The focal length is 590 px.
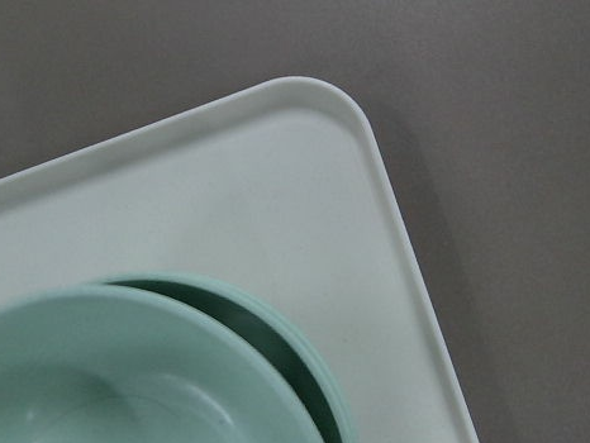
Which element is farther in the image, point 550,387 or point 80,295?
point 550,387

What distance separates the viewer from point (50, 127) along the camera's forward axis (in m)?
0.274

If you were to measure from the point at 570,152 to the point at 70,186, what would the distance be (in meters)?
0.216

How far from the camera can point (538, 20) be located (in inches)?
9.61

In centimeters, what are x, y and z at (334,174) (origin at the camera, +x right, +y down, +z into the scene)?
(1.7, -2.0, 24.9)

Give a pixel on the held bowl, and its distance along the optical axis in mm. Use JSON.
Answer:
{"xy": [100, 424], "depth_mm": 216}

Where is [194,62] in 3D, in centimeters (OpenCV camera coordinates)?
(-4.6, -7.2, 26.5)

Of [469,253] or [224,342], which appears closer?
[224,342]

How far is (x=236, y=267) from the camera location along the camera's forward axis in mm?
252

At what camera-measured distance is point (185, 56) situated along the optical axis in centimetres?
26.6

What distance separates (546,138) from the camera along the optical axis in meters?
0.240

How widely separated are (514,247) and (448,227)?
0.027m

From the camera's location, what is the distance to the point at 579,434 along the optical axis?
9.00 inches

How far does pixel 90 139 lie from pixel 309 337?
13.5 centimetres

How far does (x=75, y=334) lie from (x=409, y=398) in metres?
0.131

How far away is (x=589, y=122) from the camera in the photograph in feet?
0.780

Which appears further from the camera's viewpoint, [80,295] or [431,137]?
[431,137]

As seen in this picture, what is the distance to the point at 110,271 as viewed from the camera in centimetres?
26.1
